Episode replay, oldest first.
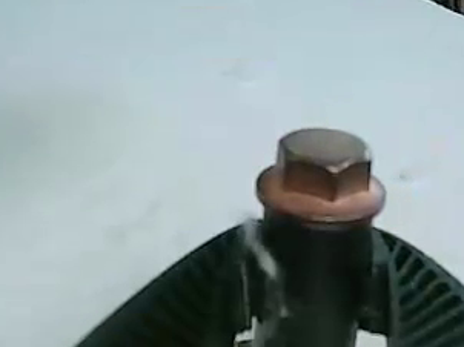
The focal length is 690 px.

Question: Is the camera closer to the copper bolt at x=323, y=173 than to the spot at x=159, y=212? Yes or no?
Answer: Yes

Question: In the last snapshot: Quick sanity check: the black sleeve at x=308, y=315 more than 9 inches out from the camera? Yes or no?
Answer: No

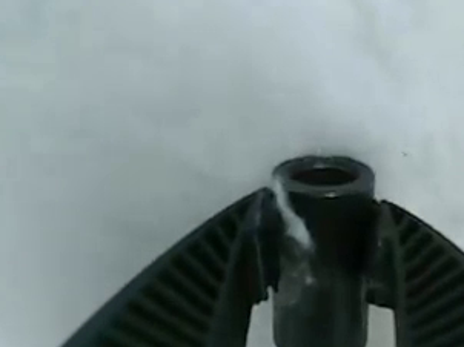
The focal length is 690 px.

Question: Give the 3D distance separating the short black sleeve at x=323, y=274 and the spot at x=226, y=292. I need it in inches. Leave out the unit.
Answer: 1.1

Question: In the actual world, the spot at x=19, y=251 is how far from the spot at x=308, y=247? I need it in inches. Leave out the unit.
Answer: 3.5

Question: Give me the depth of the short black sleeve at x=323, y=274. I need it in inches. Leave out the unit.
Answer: 5.2

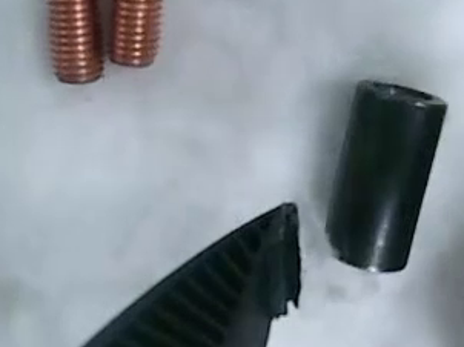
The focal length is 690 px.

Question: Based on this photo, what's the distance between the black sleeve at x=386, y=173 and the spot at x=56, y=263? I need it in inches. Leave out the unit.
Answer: 3.0

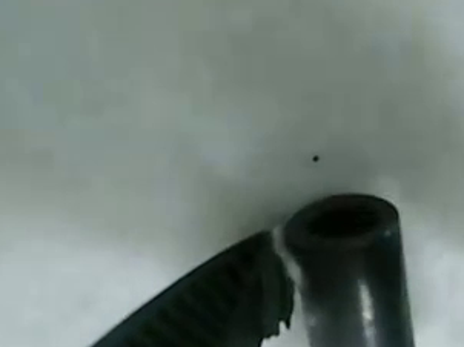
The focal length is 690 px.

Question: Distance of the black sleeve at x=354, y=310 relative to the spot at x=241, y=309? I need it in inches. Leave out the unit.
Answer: 1.0

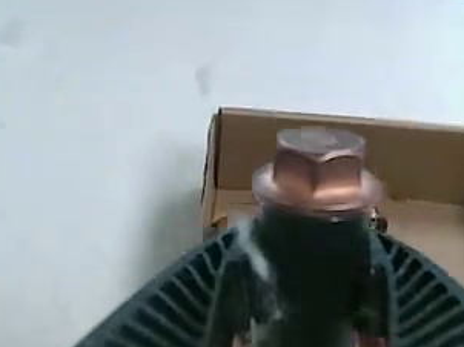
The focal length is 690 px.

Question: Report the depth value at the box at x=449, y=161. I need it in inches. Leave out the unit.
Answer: 13.3

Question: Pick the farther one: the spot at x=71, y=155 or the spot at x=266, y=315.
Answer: spot at x=71, y=155

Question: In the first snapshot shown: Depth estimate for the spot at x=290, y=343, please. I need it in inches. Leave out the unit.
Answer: 5.0

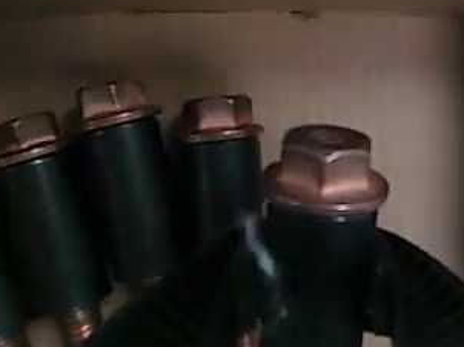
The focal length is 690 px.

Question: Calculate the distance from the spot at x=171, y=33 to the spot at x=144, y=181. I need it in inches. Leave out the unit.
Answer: 1.6

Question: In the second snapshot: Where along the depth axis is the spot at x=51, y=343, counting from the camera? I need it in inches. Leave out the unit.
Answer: 7.8

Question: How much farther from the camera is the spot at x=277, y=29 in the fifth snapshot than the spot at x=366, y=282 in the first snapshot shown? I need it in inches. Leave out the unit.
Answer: 13.4

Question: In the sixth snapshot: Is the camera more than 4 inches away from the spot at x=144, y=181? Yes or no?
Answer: Yes

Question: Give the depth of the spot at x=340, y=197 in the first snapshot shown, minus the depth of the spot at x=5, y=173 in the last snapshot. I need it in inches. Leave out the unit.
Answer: -2.2

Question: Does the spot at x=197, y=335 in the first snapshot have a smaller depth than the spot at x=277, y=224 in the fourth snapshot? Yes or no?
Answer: Yes

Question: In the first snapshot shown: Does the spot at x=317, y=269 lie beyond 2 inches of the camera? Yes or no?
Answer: Yes

